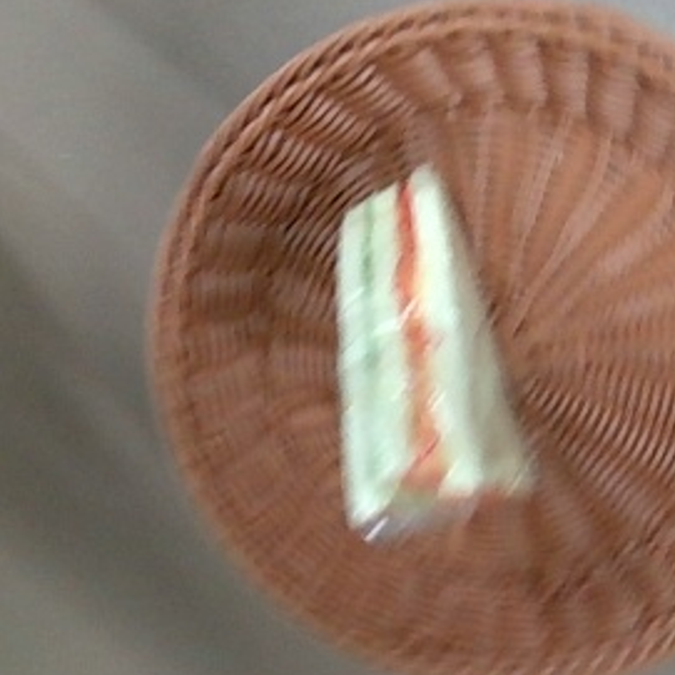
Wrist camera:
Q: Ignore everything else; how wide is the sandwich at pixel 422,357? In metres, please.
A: 0.063m
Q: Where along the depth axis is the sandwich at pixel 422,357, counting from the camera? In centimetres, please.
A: 36.4cm
